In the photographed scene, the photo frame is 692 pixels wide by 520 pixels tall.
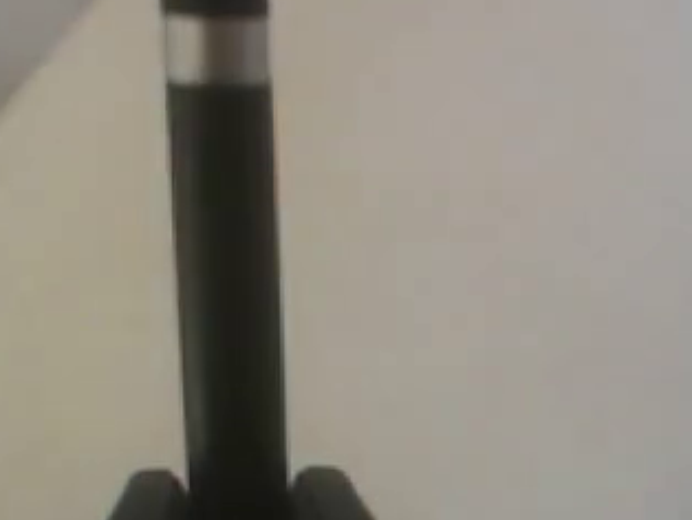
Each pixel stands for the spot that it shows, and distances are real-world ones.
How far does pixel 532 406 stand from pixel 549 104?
0.309 ft

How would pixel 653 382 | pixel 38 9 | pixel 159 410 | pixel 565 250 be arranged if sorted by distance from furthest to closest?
pixel 38 9, pixel 159 410, pixel 565 250, pixel 653 382

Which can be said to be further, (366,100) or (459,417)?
(366,100)

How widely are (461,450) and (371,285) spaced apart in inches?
2.66

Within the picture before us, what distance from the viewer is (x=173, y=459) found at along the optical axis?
0.384 m

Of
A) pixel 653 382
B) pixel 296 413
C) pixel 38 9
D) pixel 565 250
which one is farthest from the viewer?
pixel 38 9

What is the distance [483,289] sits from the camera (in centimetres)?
33.1

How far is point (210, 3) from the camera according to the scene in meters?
0.091

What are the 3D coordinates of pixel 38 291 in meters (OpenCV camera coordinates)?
(-0.138, 0.014, 0.476)

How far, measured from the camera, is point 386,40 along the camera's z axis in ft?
1.293

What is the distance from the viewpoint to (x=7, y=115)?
0.556 metres

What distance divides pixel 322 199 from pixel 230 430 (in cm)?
28.9

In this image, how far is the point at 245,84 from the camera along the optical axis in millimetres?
93

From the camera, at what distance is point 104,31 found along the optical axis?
52.2 centimetres

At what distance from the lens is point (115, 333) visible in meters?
0.430

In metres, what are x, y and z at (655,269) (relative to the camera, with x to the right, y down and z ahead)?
(0.081, 0.003, 0.300)

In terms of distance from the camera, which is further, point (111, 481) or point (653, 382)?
point (111, 481)

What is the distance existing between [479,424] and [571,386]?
2.9cm

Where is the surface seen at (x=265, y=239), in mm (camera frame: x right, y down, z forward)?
(-7, -2, 97)

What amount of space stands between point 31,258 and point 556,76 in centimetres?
26.1

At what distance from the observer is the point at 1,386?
46.6 cm

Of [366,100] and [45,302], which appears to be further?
[45,302]

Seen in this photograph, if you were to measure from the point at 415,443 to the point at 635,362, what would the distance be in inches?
2.68
